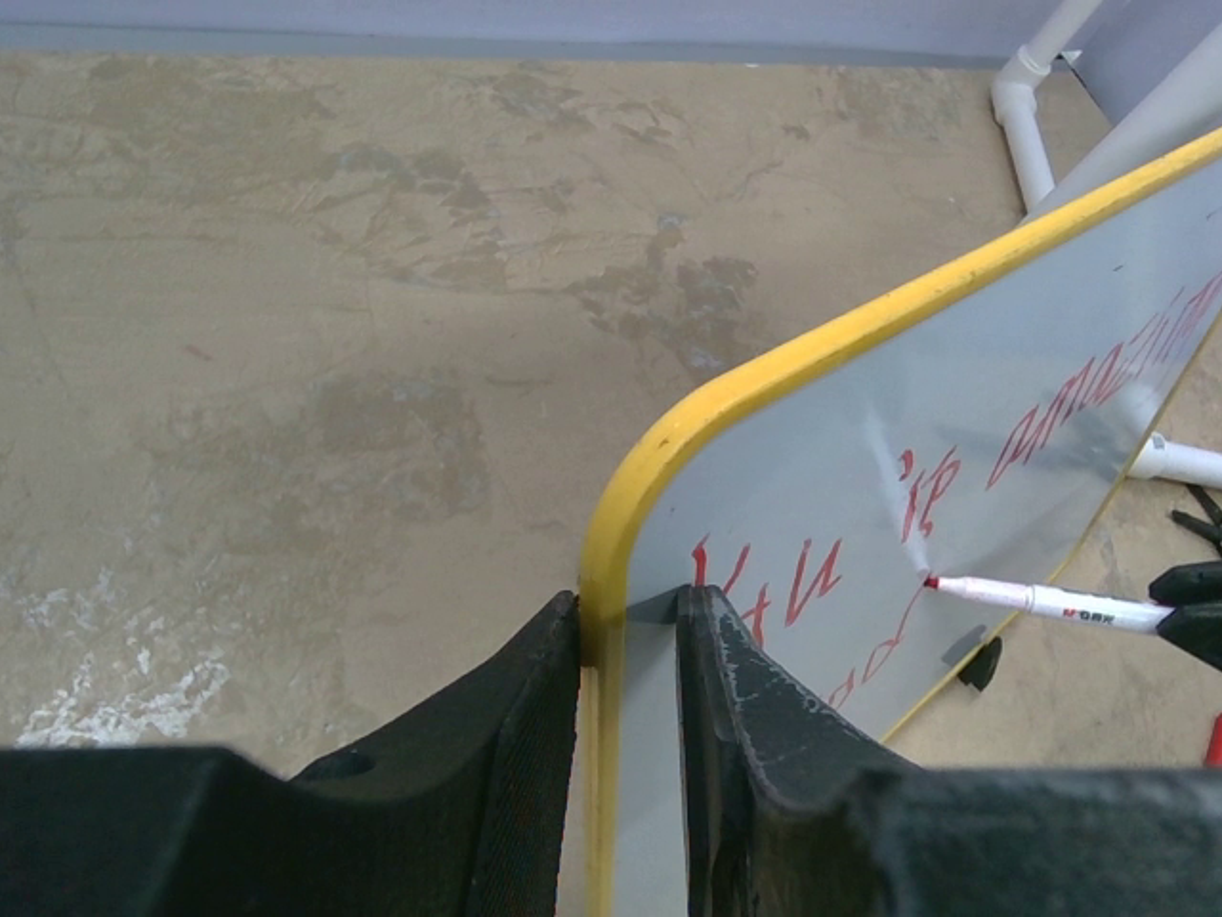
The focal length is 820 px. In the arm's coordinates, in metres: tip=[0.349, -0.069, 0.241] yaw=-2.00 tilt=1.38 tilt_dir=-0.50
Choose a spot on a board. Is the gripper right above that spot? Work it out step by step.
Board: at (911, 449)
Going straight down, the gripper lands at: (640, 600)
Offset right in the picture ≈ 0.063 m
Offset up in the picture ≈ 0.043 m
Picture right, in the arm's axes = (cos(yaw), sin(yaw)) = (cos(-2.00), sin(-2.00)) = (-0.416, -0.909)
Picture up, in the arm's axes = (-sin(yaw), cos(yaw)) = (0.909, -0.416)
Move = offset right × picture right + offset up × picture up = 0.063 × (-0.416, -0.909) + 0.043 × (0.909, -0.416) = (0.013, -0.075) m
Target = tip + move = (0.349, -0.069) + (0.013, -0.075) = (0.362, -0.144) m
Distance to move = √(0.013² + (-0.075)²) = 0.076 m
Lined up (within 0.02 m)? 0.076 ≥ 0.02, so no
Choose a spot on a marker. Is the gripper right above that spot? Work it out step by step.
Marker: at (1051, 606)
Going straight down, the gripper lands at: (640, 600)
Offset right in the picture ≈ 0.158 m
Offset up in the picture ≈ 0.041 m
Picture right, in the arm's axes = (cos(yaw), sin(yaw)) = (cos(-2.00), sin(-2.00)) = (-0.416, -0.909)
Picture up, in the arm's axes = (-sin(yaw), cos(yaw)) = (0.909, -0.416)
Move = offset right × picture right + offset up × picture up = 0.158 × (-0.416, -0.909) + 0.041 × (0.909, -0.416) = (-0.028, -0.161) m
Target = tip + move = (0.349, -0.069) + (-0.028, -0.161) = (0.321, -0.230) m
Distance to move = √((-0.028)² + (-0.161)²) = 0.163 m
Lined up (within 0.02 m)? 0.163 ≥ 0.02, so no
